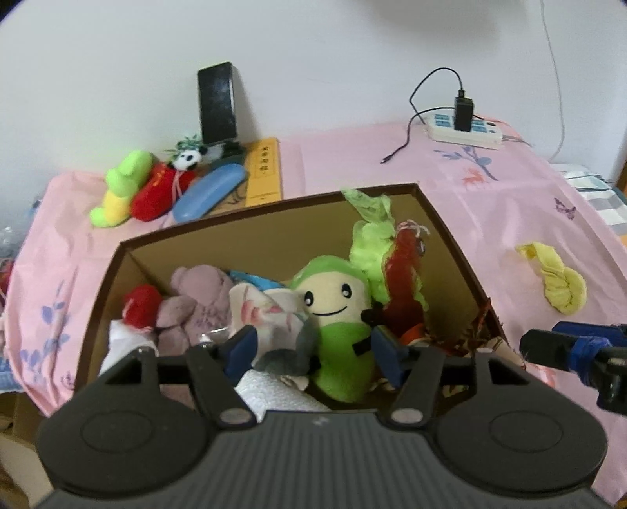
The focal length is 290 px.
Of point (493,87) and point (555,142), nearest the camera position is point (493,87).
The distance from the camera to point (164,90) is 44.5 centimeters.
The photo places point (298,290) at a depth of 24.6 centimeters.
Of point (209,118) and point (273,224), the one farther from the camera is point (209,118).
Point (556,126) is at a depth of 61.3 centimeters.
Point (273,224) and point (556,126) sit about 92.3 centimeters from each other.
